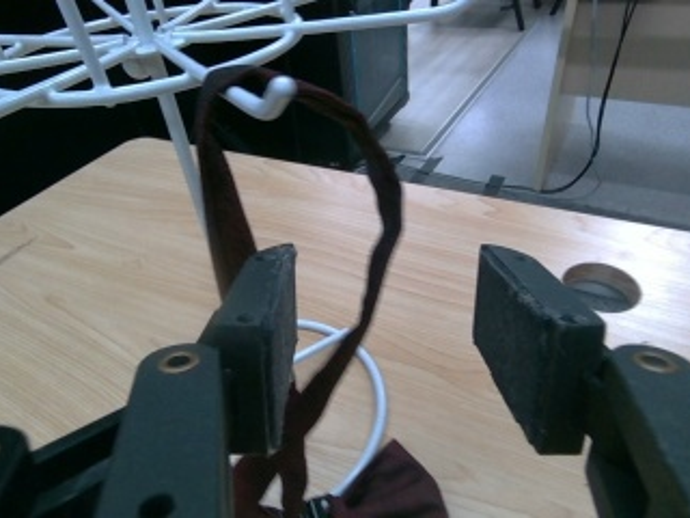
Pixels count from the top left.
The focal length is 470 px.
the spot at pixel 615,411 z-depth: 2.5 inches
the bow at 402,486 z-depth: 8.7 inches
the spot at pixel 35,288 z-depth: 15.0 inches
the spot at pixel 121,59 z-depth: 5.6 inches
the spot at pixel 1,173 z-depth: 31.7 inches
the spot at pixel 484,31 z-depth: 114.0 inches
